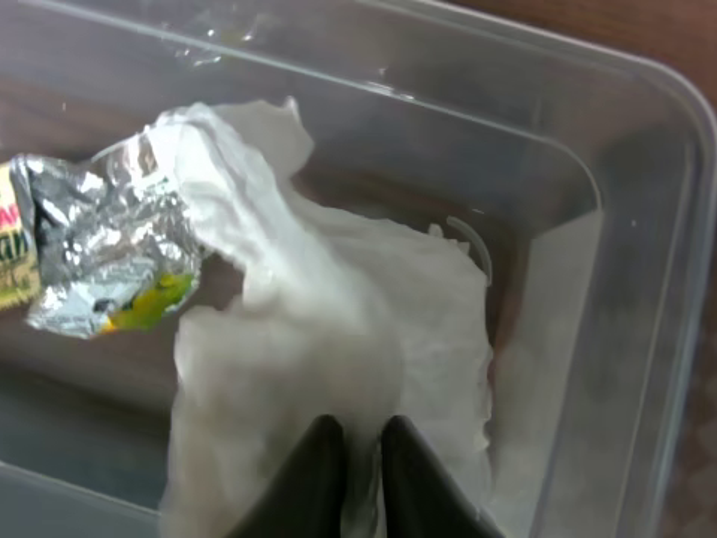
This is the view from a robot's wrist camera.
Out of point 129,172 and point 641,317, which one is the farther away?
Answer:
Point 129,172
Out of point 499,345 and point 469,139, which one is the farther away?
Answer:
Point 499,345
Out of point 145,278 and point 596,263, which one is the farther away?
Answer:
Point 145,278
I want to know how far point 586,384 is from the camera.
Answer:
About 4.4 inches
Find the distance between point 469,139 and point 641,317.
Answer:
About 2.8 inches
